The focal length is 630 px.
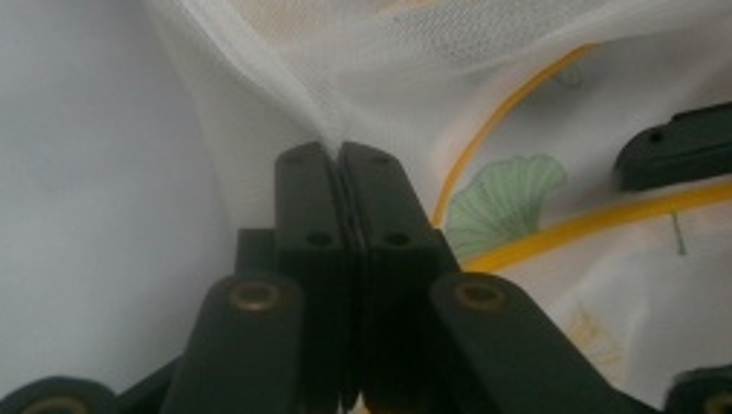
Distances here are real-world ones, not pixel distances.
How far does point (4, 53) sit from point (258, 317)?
0.324 feet

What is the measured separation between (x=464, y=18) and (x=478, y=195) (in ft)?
0.163

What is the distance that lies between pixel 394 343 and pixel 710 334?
0.171 m

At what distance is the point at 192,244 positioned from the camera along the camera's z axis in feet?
0.466

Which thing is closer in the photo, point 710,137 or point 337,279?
point 337,279

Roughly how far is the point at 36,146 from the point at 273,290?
0.085m

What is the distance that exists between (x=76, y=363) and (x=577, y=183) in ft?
0.494

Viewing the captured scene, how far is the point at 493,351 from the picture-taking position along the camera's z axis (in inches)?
2.51

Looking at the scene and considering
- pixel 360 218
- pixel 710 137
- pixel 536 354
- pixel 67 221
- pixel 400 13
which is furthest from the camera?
pixel 710 137

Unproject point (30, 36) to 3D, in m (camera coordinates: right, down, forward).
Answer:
(-0.074, -0.038, 0.127)

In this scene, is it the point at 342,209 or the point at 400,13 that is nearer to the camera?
the point at 342,209

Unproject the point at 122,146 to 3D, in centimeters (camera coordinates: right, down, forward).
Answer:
(-5.5, -1.4, 13.6)

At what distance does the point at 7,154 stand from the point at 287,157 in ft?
0.213

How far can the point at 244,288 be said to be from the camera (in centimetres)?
7.2

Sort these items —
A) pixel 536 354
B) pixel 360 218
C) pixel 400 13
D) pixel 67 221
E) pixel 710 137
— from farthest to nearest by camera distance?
pixel 710 137, pixel 400 13, pixel 67 221, pixel 360 218, pixel 536 354

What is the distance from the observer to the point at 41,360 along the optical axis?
125mm

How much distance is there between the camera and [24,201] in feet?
0.410

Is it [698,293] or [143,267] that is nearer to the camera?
[143,267]

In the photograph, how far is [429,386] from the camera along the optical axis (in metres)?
0.076

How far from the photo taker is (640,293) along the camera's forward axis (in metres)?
0.205

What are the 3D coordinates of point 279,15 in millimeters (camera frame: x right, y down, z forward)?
(-22, -49, 157)

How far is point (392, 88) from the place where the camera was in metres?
0.167

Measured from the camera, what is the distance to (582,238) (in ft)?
0.655
